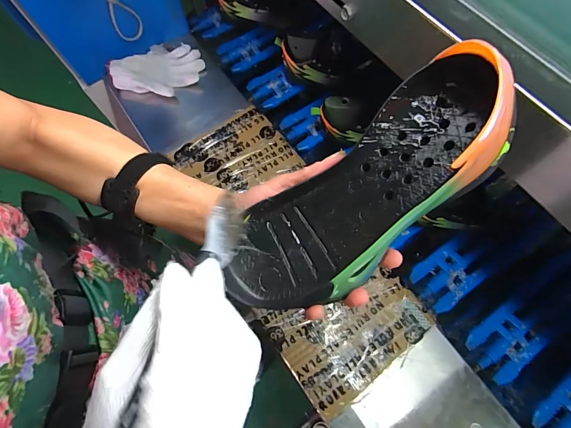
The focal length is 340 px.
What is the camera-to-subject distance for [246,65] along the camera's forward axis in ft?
2.714

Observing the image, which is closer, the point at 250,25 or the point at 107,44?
the point at 107,44

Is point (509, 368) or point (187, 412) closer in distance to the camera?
point (187, 412)

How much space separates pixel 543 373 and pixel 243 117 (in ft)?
2.872

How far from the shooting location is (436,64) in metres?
0.211

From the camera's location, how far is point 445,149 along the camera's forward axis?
0.217m

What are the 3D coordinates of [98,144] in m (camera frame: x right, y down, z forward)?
(-0.176, -0.066, 0.318)

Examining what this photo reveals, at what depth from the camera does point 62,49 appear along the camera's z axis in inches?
27.12

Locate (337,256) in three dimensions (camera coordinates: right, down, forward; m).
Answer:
(0.038, 0.031, 0.246)

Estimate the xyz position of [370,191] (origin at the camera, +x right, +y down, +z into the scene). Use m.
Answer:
(0.060, -0.016, 0.239)

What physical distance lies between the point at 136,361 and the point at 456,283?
0.582m

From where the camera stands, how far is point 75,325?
11.57 inches

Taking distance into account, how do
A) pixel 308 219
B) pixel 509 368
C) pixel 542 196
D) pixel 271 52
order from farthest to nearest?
pixel 271 52
pixel 542 196
pixel 509 368
pixel 308 219

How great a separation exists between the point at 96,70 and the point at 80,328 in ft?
2.199

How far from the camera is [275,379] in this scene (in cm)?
115.9

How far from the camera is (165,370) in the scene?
6.87 inches

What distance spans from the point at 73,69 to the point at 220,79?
1.015ft

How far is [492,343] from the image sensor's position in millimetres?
577

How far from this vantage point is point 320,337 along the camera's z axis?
1.831 ft

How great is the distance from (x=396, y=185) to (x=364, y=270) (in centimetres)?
6.2

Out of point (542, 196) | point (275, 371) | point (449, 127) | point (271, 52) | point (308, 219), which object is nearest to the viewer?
point (449, 127)

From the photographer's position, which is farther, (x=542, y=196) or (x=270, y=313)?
(x=542, y=196)

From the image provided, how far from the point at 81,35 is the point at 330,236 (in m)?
0.735
